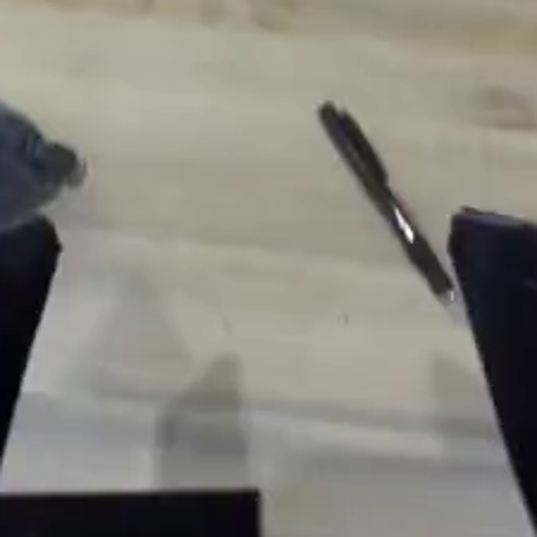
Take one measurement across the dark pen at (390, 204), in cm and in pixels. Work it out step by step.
Physical size ≈ 13.3 cm
Edge pixels: (326, 103), (452, 303)
Size in pixels = √((452 - 326)² + (303 - 103)²) = 236 px
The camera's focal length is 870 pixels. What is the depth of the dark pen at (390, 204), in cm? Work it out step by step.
Depth = focal length · physical size / size in pixels = 870 · 13.3 / 236 = 49.0 cm
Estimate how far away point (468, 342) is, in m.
0.47
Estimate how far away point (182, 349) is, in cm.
46.4
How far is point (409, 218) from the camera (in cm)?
48.8
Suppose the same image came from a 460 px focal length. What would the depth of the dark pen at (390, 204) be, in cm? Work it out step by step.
Depth = focal length · physical size / size in pixels = 460 · 13.3 / 236 = 25.9 cm
